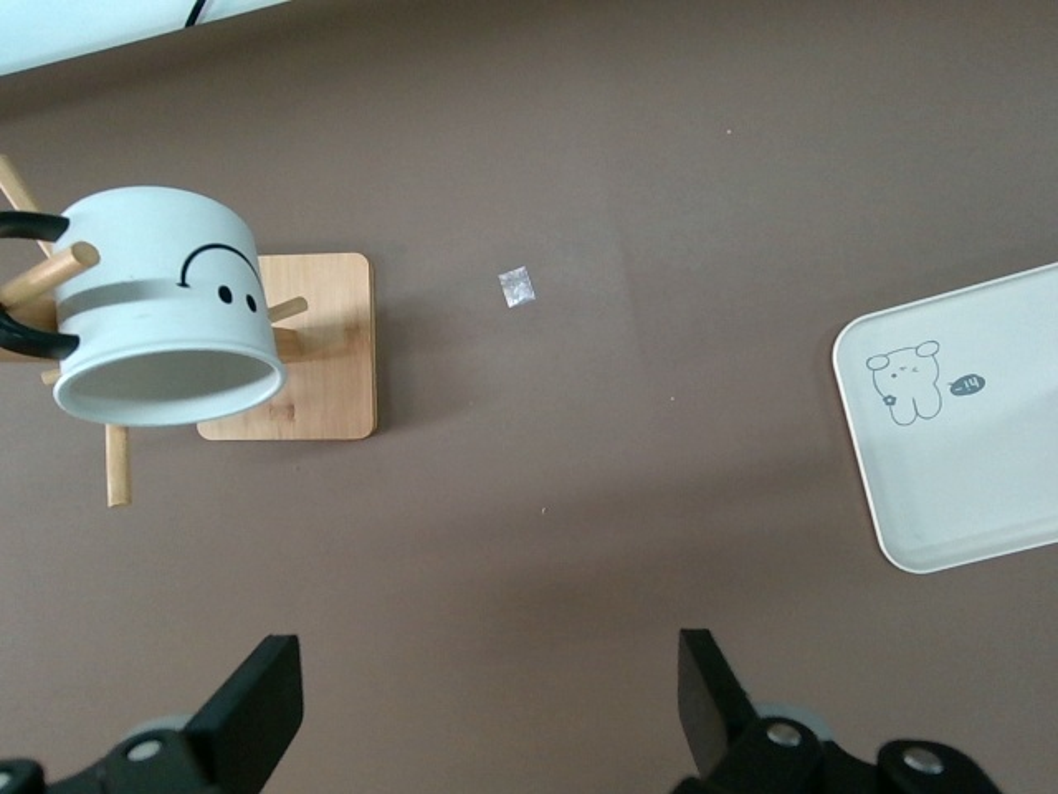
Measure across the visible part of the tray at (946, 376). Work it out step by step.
Real span: about 21.9 cm
Edge pixels: (940, 295), (1004, 552)
Span in the image = sqrt((1004 - 940)^2 + (552 - 295)^2) = 265 px
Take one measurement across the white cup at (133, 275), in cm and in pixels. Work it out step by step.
Real span: about 12.0 cm
Edge pixels: (115, 189), (166, 425)
Span in the image = sqrt((166 - 115)^2 + (425 - 189)^2) = 241 px
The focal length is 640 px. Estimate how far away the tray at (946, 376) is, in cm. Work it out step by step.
Distance = focal length * real span / span in the image = 640 * 21.9 / 265 = 52.9 cm
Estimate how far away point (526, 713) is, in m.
0.562
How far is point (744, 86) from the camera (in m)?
0.525
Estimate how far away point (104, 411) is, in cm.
30.5
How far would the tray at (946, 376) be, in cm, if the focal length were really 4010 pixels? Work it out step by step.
Distance = focal length * real span / span in the image = 4010 * 21.9 / 265 = 331.4 cm
